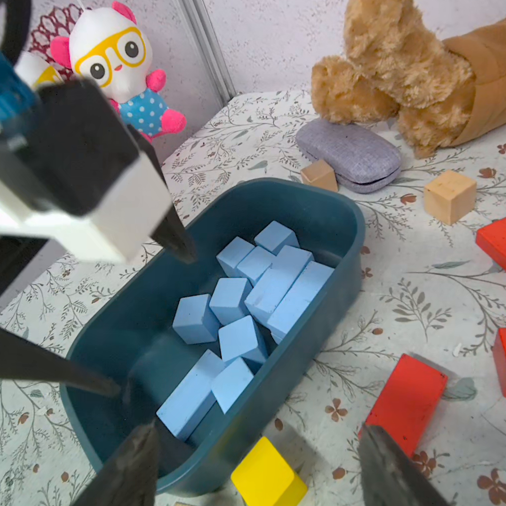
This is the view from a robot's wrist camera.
### Gust hitting the dark teal tray located at 128,343 on its centre-facing side: would it move left or right in the photo?
Left

### Reading across the image the way English is read, which one comes earlier, the yellow cube located at 271,487 or the grey pouch?
The yellow cube

### In a mirror-image copy of this picture, where would the grey pouch be relative to the yellow cube located at 271,487: left or right?
Left

### If y coordinates were measured upward from the bottom edge of the photo, which of the grey pouch or the light blue brick located at 194,322 would have the larger y?
The grey pouch

